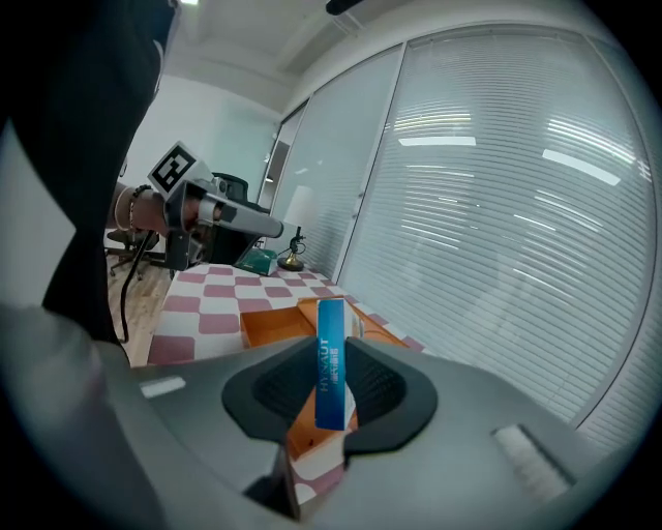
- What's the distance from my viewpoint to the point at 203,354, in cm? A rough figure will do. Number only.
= 19
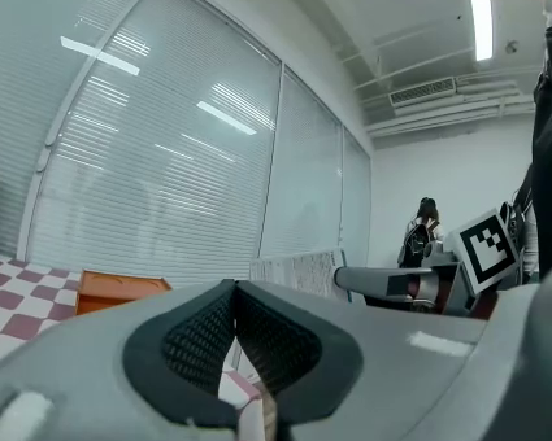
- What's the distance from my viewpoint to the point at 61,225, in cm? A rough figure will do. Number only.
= 42
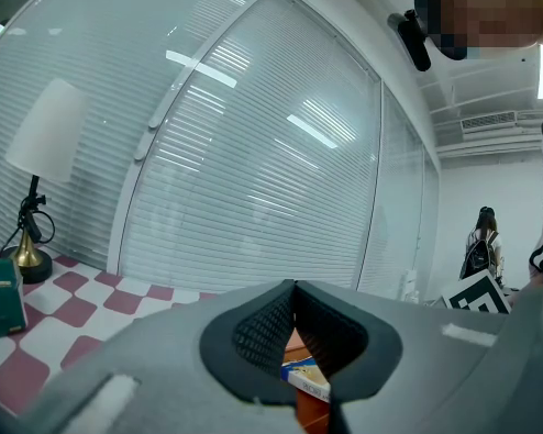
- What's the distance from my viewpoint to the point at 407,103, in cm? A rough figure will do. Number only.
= 117
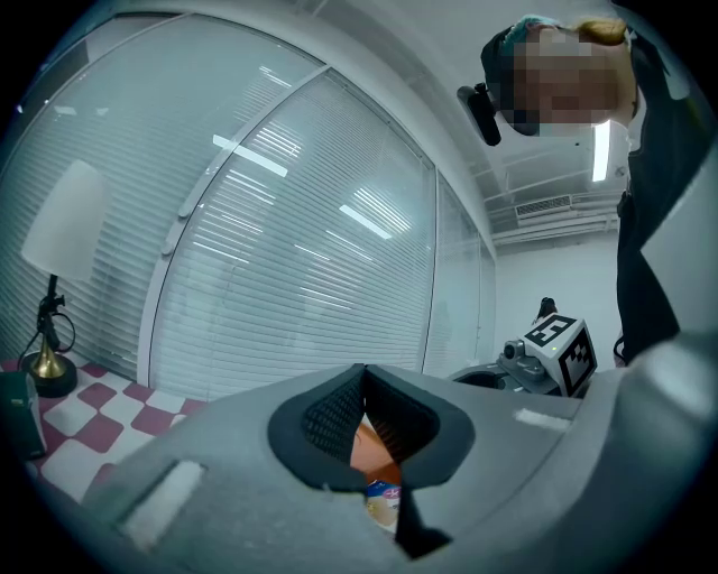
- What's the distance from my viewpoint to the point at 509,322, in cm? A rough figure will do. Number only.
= 211
